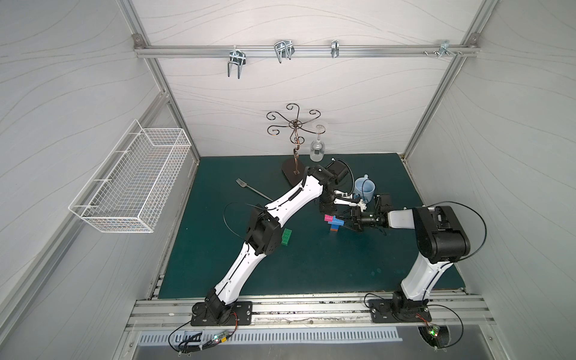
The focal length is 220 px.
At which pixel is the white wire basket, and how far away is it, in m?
(130, 188), 0.699 m
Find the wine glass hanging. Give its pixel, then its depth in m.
(317, 149), 1.003 m
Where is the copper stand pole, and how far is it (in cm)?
(295, 125), 91.6 cm
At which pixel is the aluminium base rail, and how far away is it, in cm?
(449, 308), 68.1 cm
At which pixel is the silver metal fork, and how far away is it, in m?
(241, 183), 1.133 m
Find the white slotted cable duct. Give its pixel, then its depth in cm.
(183, 337), 71.7 cm
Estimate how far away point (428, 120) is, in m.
1.07
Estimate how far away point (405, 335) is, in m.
0.71
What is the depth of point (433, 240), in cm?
51.0
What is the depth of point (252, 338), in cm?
71.1
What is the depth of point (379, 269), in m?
0.85
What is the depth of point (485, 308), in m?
0.78
